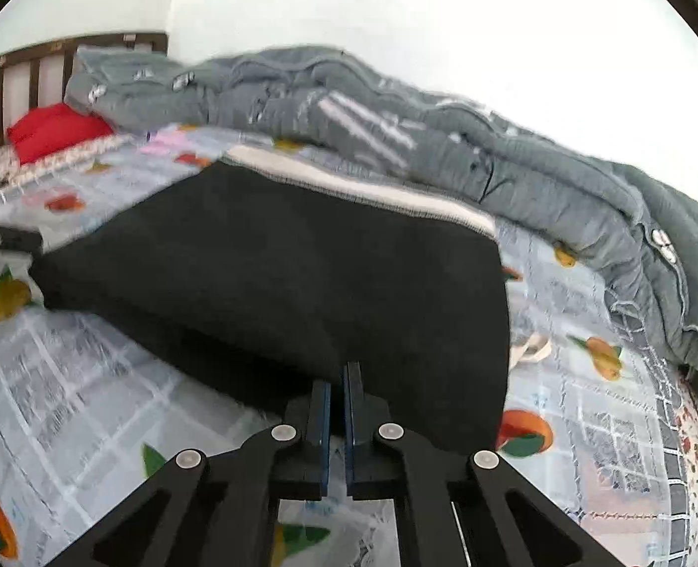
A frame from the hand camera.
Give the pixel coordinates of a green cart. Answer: Not found.
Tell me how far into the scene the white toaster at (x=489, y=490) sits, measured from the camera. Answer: Not in the image.
Can you see the black pants? Reply YES or NO. Answer: YES.
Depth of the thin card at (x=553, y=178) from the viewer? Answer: No thin card in this image.
